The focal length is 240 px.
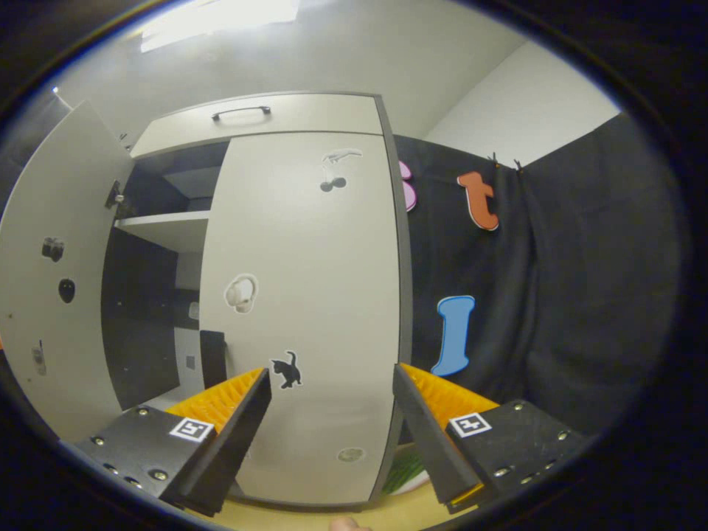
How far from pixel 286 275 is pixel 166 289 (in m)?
0.454

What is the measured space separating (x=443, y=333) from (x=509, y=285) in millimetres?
350

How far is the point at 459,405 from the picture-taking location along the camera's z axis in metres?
0.087

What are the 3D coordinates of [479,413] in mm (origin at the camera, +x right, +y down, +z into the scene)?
(55, 69, 71)

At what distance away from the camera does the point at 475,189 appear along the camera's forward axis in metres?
0.812

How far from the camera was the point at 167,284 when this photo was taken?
0.477 m

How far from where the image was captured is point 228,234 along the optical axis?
27.4cm

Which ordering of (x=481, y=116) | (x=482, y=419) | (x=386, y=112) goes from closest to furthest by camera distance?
(x=482, y=419) < (x=386, y=112) < (x=481, y=116)

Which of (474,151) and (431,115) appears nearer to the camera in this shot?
(474,151)

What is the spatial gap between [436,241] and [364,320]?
0.553 metres

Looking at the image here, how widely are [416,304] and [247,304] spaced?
56.3cm

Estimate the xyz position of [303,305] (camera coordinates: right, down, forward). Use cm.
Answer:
(-6.0, 5.5, 27.4)

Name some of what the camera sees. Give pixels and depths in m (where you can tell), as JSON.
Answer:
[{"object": "bench", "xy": [298, 516]}, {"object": "shelf", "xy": [169, 227], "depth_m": 0.334}]

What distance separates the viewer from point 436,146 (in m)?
0.838

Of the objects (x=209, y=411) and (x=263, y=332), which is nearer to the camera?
(x=209, y=411)

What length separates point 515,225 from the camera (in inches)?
32.53

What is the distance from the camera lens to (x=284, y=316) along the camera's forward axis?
0.267m

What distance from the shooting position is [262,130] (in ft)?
1.061
